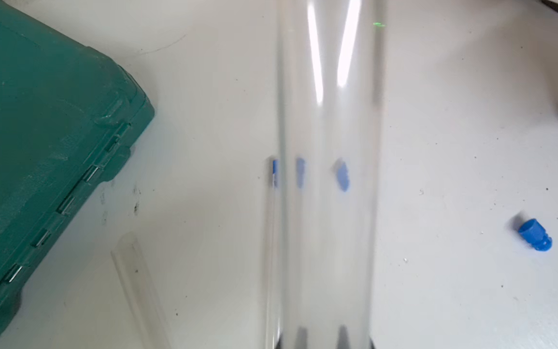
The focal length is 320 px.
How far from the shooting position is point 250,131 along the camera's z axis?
283 millimetres

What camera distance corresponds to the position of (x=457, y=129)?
0.852 ft

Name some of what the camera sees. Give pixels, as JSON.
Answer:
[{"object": "test tube", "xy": [330, 122]}]

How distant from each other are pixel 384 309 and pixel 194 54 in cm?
26.4

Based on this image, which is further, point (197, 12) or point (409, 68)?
point (197, 12)

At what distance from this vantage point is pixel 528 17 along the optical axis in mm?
285

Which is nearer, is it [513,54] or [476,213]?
[476,213]

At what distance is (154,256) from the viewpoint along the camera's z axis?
0.261 meters

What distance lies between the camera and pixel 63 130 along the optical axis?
9.45 inches

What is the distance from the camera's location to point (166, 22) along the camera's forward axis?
0.330 metres

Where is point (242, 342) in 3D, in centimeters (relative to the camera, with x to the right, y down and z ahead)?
(-2.3, 10.9, 23.5)

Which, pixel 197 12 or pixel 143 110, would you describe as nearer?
pixel 143 110

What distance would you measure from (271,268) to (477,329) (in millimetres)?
152

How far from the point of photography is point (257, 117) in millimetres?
287

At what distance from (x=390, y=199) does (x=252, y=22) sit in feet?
0.679

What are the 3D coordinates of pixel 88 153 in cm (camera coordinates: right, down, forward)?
(-13.0, -1.4, 24.8)

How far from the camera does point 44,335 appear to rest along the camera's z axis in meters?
0.255

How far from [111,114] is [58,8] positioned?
182 mm
